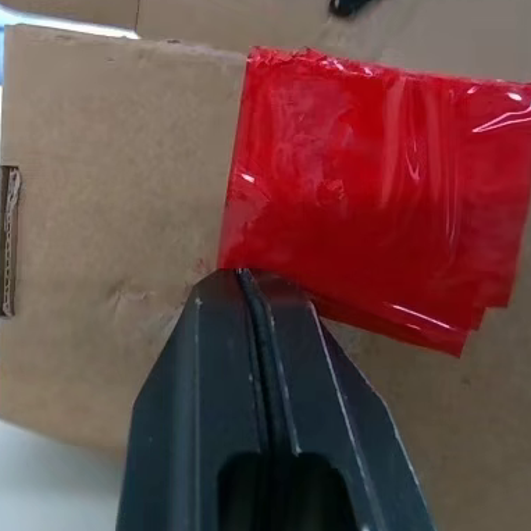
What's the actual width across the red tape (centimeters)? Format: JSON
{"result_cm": 4.7}
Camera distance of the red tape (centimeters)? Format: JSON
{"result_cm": 9.0}
